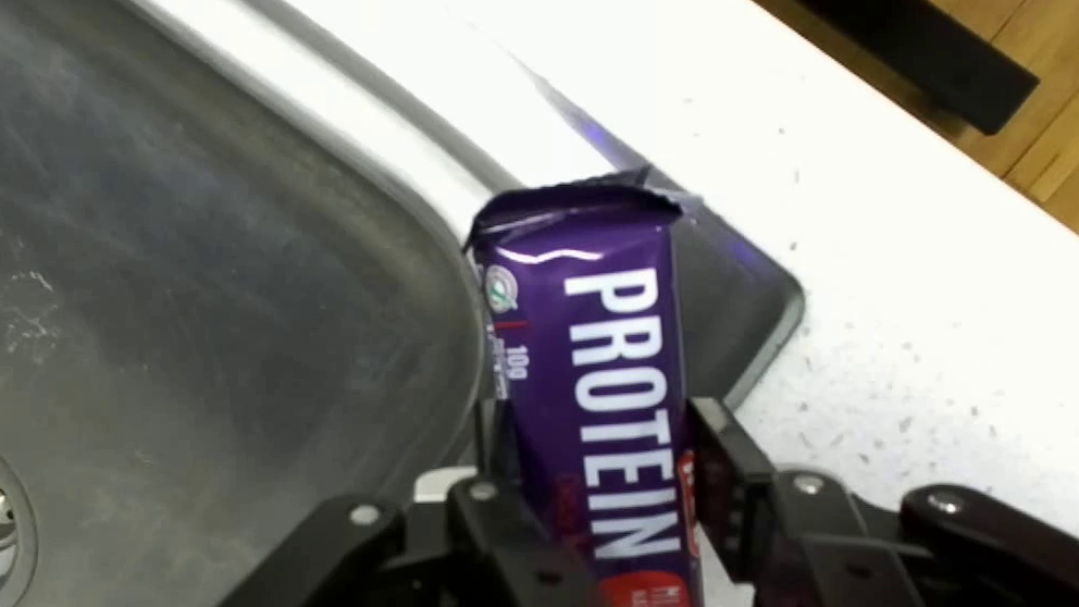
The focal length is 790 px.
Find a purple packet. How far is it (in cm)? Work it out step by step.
Position in the image: (571, 239)
Edges: (512, 409), (683, 400)
Size in the image = √((683 − 512)² + (409 − 400)²) = 171 px
Real size ≈ 3.2 cm
Distance from the camera = focal length × real size / size in the image = 790 × 3.2 / 171 = 14.8 cm
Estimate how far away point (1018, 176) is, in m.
0.954
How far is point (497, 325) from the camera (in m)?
0.151
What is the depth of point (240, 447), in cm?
35.8
